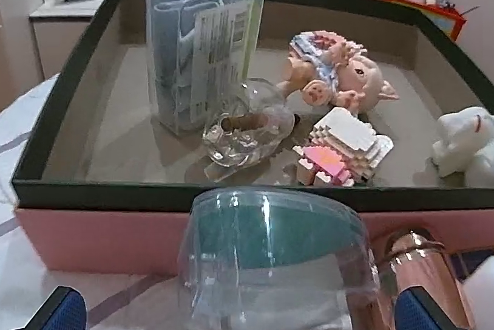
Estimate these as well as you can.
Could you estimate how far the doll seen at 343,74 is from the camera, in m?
The depth is 0.229 meters.
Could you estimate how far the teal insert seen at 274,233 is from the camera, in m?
The depth is 0.103 meters.
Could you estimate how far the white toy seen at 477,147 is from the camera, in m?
The depth is 0.189 meters.
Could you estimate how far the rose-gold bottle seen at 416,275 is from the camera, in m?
The depth is 0.136 meters.
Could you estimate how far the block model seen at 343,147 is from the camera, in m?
The depth is 0.194 meters.
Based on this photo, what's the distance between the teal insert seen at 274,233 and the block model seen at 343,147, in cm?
It comes to 10.7 centimeters.
